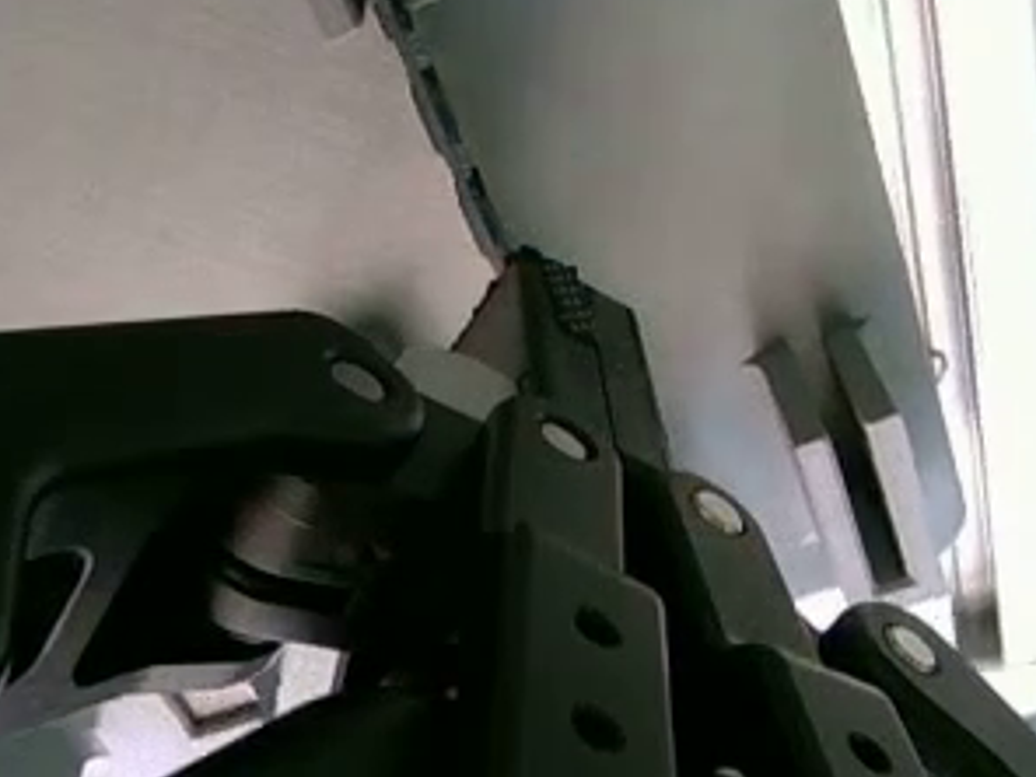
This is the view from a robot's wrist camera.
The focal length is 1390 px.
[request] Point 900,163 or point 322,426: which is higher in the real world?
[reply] point 322,426
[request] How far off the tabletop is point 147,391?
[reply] ~0.099m
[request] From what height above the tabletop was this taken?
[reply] ~0.187m
